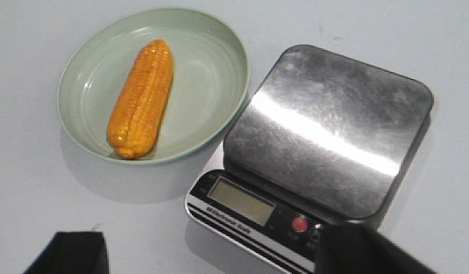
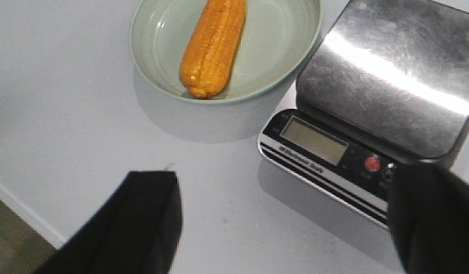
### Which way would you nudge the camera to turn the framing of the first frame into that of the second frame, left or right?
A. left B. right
A

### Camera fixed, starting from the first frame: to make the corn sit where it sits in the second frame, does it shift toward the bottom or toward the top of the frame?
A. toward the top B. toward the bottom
A

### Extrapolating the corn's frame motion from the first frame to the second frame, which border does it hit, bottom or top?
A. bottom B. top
B

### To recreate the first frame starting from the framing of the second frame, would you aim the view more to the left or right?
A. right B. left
A

